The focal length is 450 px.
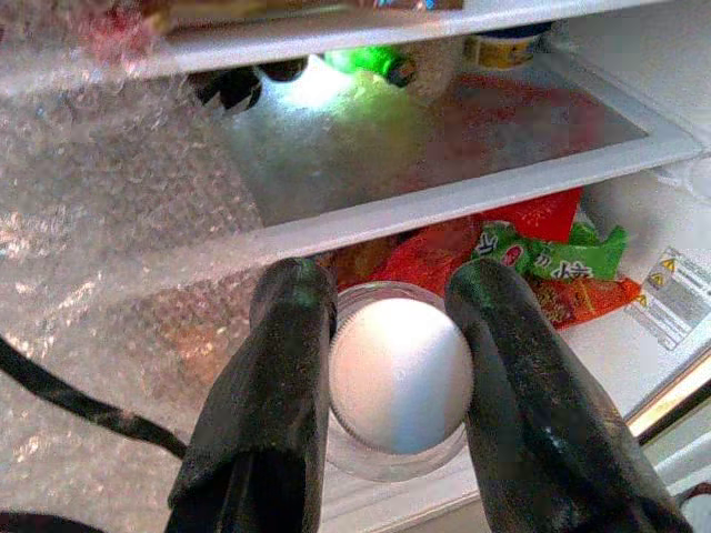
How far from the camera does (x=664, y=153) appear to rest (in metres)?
0.407

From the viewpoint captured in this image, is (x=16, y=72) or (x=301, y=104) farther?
(x=301, y=104)

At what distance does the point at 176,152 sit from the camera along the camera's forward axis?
19.4 cm

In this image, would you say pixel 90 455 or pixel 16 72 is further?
pixel 90 455

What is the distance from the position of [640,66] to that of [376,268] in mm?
335

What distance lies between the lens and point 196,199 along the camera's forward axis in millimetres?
212

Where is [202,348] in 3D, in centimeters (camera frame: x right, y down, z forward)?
(-8.9, 4.6, 25.6)

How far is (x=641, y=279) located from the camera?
1.713ft

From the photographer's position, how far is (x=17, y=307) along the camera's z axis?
0.175 m

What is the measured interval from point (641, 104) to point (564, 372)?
504 millimetres

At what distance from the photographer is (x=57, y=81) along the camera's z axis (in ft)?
0.514

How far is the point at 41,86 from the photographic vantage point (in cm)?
15.5

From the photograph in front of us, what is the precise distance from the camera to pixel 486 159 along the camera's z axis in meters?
0.413

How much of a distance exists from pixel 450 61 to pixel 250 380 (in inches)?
20.00

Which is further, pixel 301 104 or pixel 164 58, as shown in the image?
pixel 301 104

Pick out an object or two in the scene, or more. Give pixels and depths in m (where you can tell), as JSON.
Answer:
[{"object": "single white egg", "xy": [400, 372], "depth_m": 0.077}, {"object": "clear cup", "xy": [391, 460]}]

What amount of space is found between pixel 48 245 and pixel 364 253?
33.7 centimetres

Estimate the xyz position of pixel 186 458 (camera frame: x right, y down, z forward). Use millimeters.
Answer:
(-24, 26, 61)
